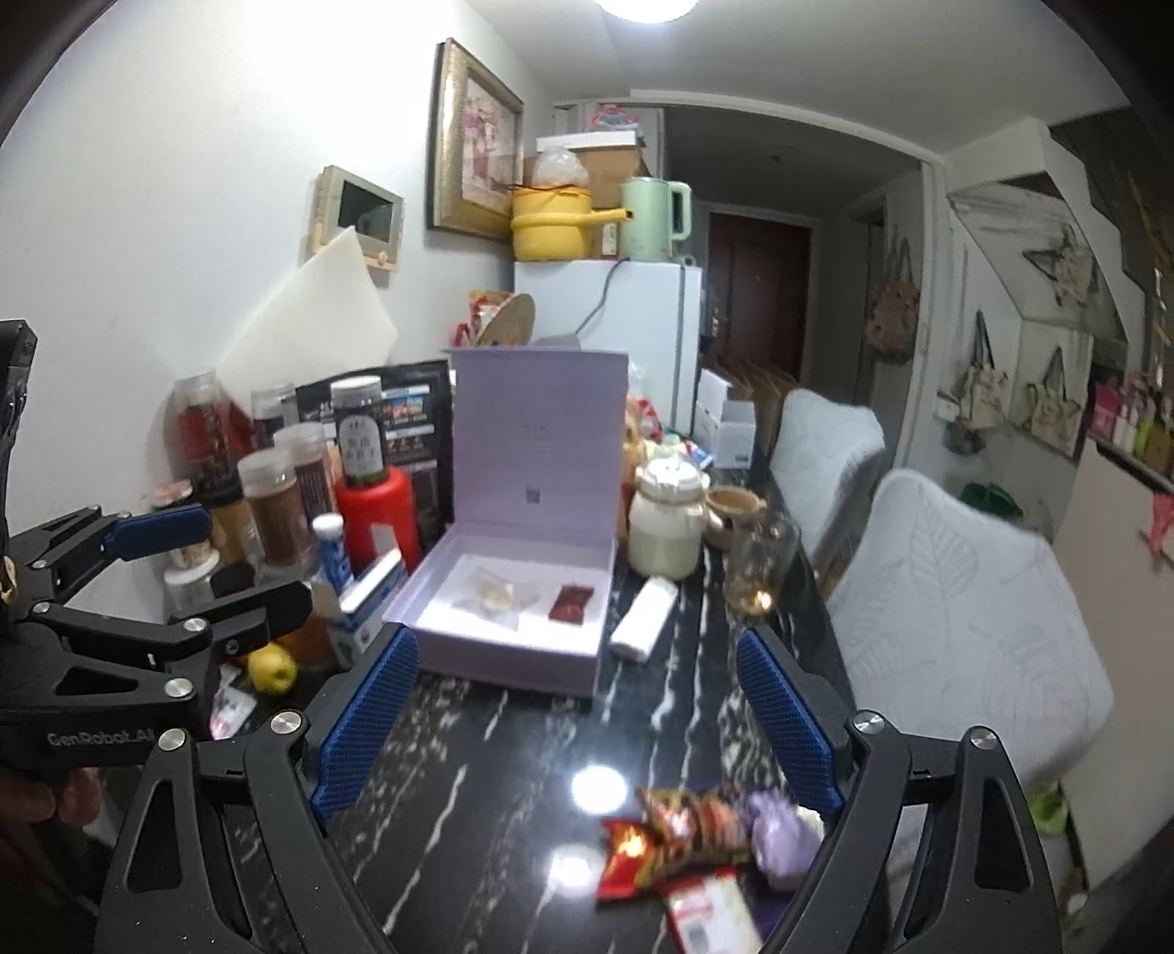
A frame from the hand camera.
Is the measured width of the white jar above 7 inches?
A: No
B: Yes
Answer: A
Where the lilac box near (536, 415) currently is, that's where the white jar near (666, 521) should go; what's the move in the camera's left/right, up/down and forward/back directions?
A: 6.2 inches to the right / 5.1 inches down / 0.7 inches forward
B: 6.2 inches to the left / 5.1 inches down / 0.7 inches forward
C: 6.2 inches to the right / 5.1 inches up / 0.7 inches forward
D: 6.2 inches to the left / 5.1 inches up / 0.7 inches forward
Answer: D
